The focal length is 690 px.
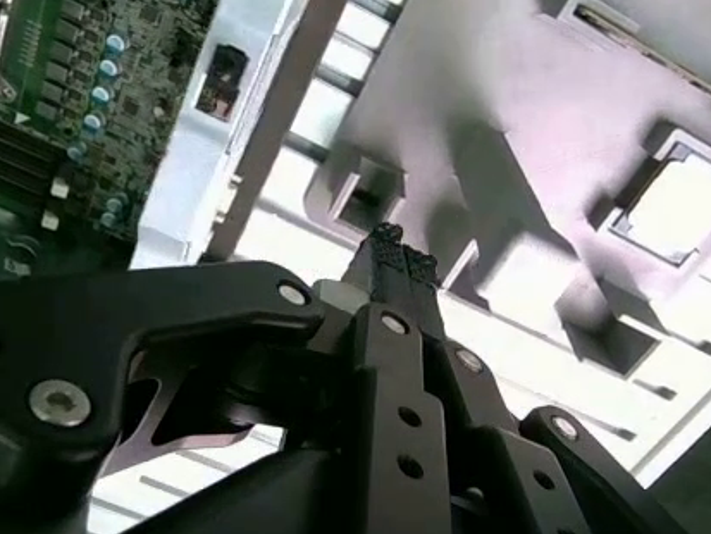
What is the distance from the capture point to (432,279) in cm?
15.5

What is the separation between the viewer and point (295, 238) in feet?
1.30

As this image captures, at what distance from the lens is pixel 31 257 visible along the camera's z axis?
0.35 metres

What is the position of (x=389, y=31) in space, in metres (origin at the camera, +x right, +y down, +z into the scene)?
(0.017, -0.114, 0.344)

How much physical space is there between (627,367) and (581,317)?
0.137ft

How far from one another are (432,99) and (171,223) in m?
0.19

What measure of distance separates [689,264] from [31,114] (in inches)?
14.23

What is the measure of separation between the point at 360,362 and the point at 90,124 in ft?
0.93

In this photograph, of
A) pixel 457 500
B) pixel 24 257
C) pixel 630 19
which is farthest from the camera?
pixel 24 257

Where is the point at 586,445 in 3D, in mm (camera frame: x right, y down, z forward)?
(39, 30, 115)

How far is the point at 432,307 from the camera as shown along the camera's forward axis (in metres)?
0.14

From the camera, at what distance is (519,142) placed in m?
0.36

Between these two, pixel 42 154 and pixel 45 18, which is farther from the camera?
pixel 42 154

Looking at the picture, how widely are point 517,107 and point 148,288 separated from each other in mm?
292

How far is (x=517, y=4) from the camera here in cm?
33.2

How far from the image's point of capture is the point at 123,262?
37.7cm

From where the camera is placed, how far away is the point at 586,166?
36.6 cm

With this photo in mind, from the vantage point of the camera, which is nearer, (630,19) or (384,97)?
(630,19)

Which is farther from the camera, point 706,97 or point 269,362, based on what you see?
point 706,97

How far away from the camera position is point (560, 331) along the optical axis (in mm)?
417

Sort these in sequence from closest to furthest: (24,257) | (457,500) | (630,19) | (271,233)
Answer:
1. (457,500)
2. (630,19)
3. (24,257)
4. (271,233)

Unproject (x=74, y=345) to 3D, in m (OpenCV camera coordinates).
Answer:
(-0.033, 0.009, 0.080)

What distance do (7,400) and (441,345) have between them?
0.08 metres
